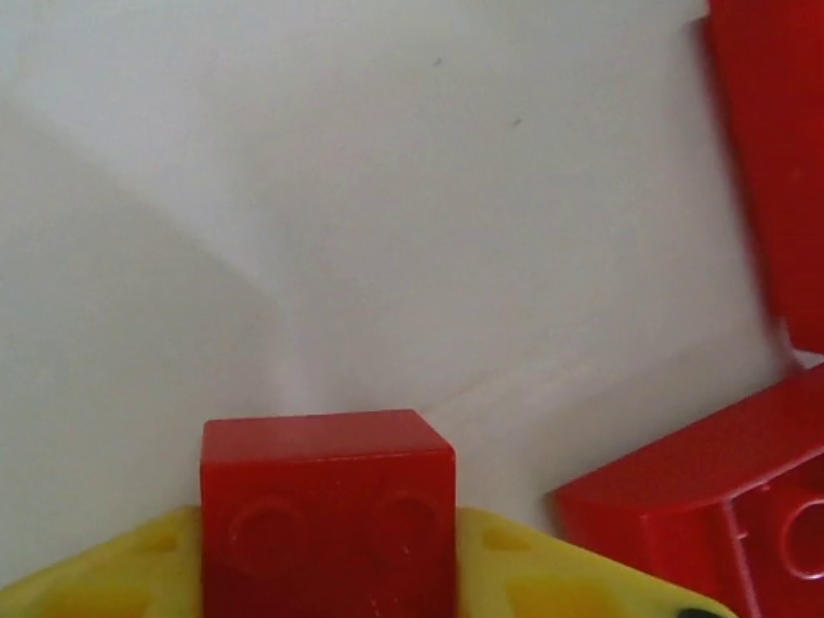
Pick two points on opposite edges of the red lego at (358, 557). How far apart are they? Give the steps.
Actual size ≈ 3.0 cm
Edge pixels: (203, 559), (454, 556)
Size in the image = √((454 − 203)² + (559 − 556)²) = 251 px
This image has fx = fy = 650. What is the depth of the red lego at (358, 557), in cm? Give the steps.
Depth = focal length × actual size ÷ size in the image = 650 × 3.0 ÷ 251 = 7.8 cm
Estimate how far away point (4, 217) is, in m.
0.09
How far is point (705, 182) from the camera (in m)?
0.11
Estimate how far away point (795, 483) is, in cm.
10.0
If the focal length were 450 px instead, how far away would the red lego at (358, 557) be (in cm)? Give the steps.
Depth = focal length × actual size ÷ size in the image = 450 × 3.0 ÷ 251 = 5.4 cm
